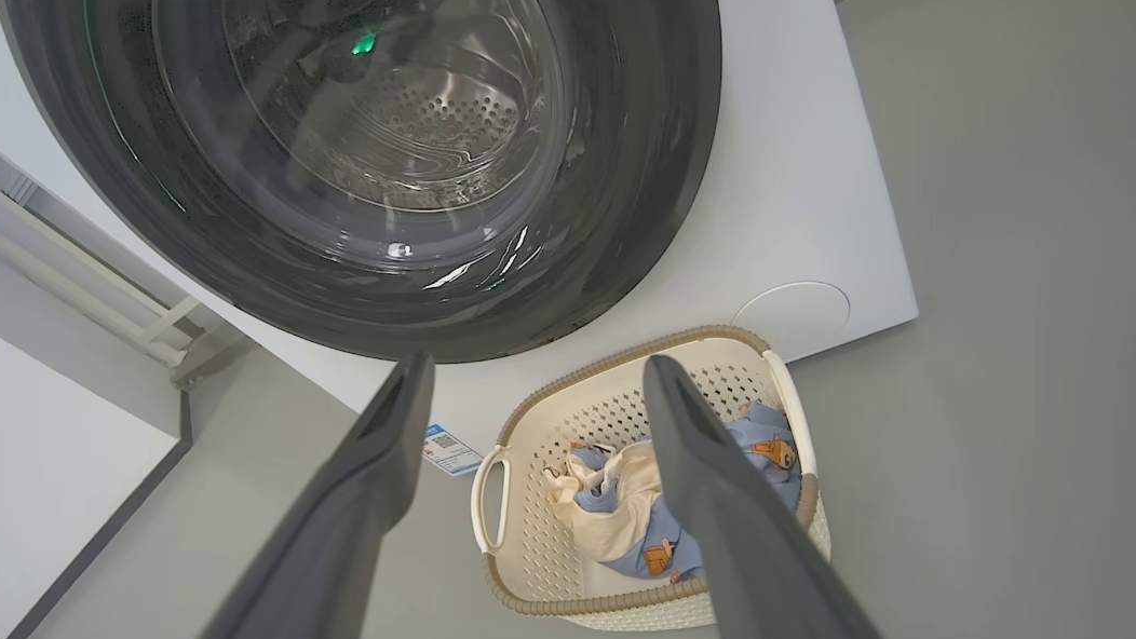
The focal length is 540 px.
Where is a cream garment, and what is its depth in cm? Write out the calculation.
Pixel: (606, 534)
Edges: (600, 470), (617, 559)
Size in the image = sqrt((617 - 600)^2 + (559 - 470)^2) = 91 px
Actual size: about 8.0 cm
Distance = focal length * actual size / size in the image = 540 * 8.0 / 91 = 47.5 cm
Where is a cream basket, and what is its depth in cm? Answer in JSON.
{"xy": [587, 408], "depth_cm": 56.6}
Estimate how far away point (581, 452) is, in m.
0.507
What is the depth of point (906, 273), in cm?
45.7
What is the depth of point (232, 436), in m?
1.312
